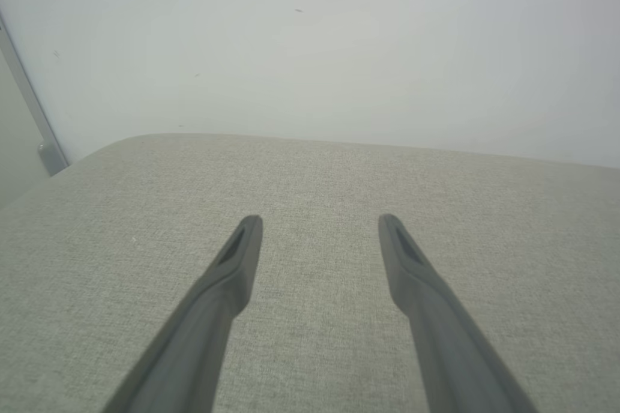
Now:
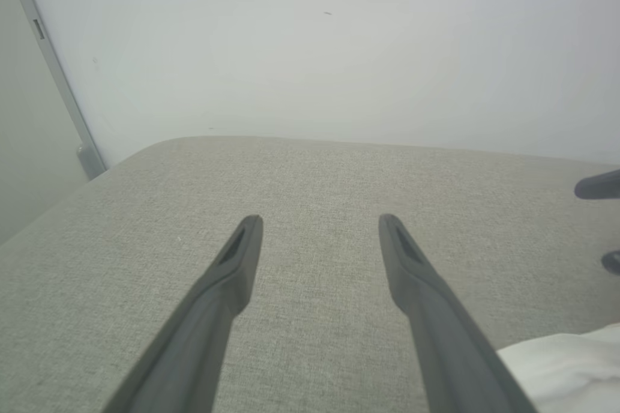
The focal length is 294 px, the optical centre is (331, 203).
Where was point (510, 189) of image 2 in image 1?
[473, 187]
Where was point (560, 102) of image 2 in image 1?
[526, 103]
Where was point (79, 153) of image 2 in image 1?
[40, 151]
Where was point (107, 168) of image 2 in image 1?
[68, 166]
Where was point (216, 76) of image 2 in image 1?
[184, 72]
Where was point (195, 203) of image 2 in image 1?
[154, 202]
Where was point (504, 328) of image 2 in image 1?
hidden
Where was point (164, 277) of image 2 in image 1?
[115, 279]
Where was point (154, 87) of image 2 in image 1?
[119, 82]
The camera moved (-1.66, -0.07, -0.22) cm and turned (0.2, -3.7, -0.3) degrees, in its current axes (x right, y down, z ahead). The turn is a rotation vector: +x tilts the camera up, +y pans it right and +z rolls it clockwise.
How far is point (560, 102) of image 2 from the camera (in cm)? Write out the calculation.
In image 1: (526, 103)
Lens distortion: too large to triangulate
Depth ≈ 54.5 cm
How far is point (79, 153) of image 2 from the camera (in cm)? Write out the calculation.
In image 1: (40, 151)
Lens distortion: too large to triangulate
Depth ≈ 70.6 cm
